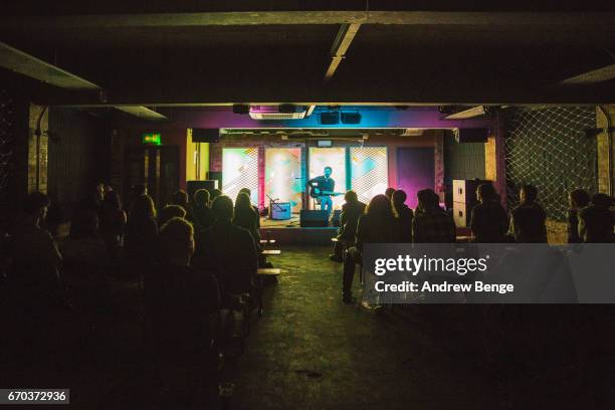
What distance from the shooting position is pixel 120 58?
544 centimetres

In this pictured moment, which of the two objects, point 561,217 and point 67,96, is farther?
point 561,217

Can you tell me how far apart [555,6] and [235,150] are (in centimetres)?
1102

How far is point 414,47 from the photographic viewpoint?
199 inches

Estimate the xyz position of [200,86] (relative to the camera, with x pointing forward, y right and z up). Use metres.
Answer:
(5.99, -1.67, 1.84)

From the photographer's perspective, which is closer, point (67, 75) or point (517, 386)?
point (517, 386)

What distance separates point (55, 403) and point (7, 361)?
0.97m

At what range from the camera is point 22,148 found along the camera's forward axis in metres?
5.91

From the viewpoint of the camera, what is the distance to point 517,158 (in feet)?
28.5

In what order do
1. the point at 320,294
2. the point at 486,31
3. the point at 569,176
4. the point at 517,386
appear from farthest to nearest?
the point at 569,176 > the point at 320,294 > the point at 486,31 > the point at 517,386

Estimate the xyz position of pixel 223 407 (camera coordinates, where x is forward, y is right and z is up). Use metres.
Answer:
(2.55, -0.56, -1.34)

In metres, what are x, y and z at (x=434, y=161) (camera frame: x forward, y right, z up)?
(13.11, 4.33, 1.49)

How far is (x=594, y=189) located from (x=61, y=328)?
774 centimetres

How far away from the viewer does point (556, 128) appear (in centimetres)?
735

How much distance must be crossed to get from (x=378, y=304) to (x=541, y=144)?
214 inches

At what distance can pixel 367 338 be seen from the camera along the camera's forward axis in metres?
3.84

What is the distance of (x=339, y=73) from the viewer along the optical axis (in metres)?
5.84

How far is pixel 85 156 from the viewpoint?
8.70 m

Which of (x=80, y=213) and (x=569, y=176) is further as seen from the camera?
(x=569, y=176)

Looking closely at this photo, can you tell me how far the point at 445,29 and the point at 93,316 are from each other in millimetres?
5131

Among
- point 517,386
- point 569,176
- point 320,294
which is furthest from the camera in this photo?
point 569,176

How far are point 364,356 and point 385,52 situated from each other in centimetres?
394

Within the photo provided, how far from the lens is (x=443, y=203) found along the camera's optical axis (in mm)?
12461
